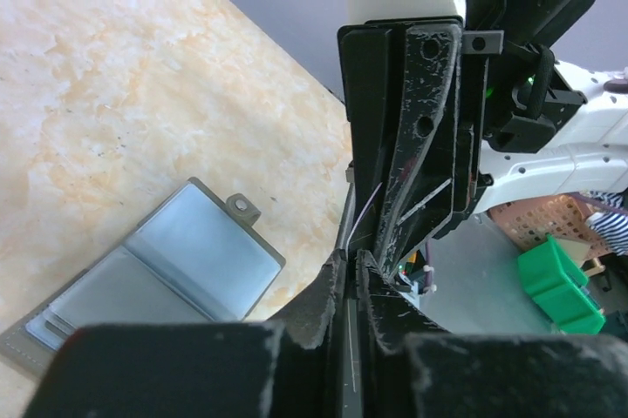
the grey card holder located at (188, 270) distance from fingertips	16.3 centimetres
